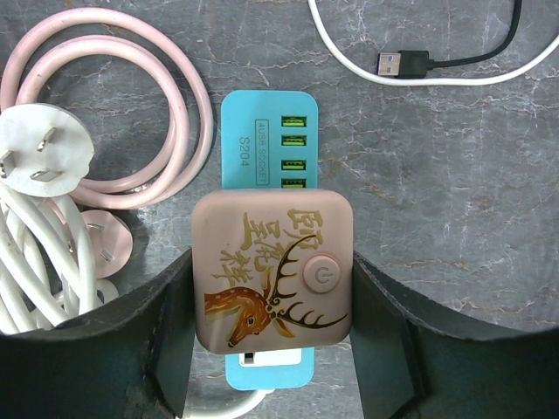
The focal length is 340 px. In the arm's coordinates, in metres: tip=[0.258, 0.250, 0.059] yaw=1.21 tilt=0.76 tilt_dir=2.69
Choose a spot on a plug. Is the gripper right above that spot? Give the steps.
Plug: at (45, 143)
Where the gripper would land: (273, 257)
Gap right in the image ≈ -0.085 m
Gap up in the image ≈ 0.048 m
Image right, in the arm's axes = (cos(yaw), sin(yaw)) = (cos(1.21), sin(1.21)) = (0.353, 0.936)
Image up, in the arm's axes = (-sin(yaw), cos(yaw)) = (-0.936, 0.353)
Move = gap right × image right + gap up × image up = -0.085 × (0.353, 0.936) + 0.048 × (-0.936, 0.353) = (-0.075, -0.063) m
New position = tip + move = (0.258, 0.250) + (-0.075, -0.063) = (0.183, 0.187) m
Distance to move = √((-0.075)² + (-0.063)²) = 0.098 m
Lined up (within 0.02 m)? 0.098 ≥ 0.02, so no
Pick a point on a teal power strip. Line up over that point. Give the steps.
Teal power strip: at (268, 127)
Where the gripper would land: (273, 257)
Gap right in the image ≈ 0.000 m
Gap up in the image ≈ 0.059 m
Image right, in the arm's axes = (cos(yaw), sin(yaw)) = (cos(1.21), sin(1.21)) = (0.353, 0.936)
Image up, in the arm's axes = (-sin(yaw), cos(yaw)) = (-0.936, 0.353)
Move = gap right × image right + gap up × image up = 0.000 × (0.353, 0.936) + 0.059 × (-0.936, 0.353) = (-0.055, 0.021) m
New position = tip + move = (0.258, 0.250) + (-0.055, 0.021) = (0.203, 0.271) m
Distance to move = √((-0.055)² + 0.021²) = 0.059 m
Lined up before the move (within 0.02 m)? 0.059 ≥ 0.02, so no
